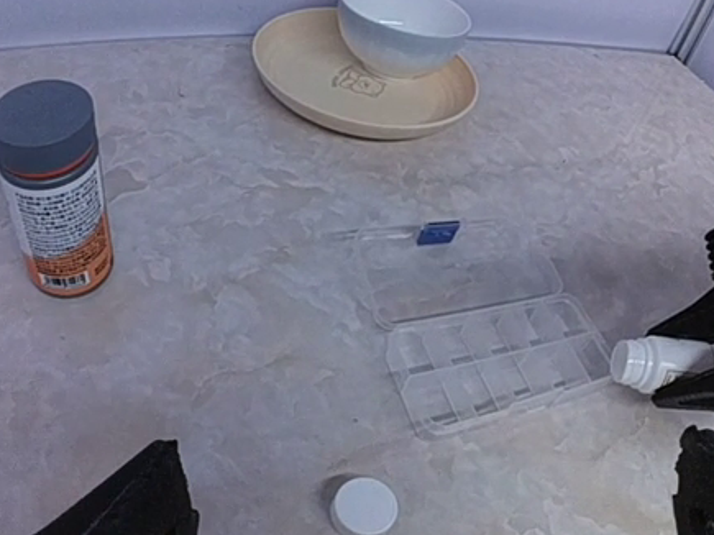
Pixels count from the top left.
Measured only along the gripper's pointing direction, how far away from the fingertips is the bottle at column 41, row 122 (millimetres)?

That'd be 144 mm.

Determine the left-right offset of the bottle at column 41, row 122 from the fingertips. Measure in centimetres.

It's 16.8 cm left.

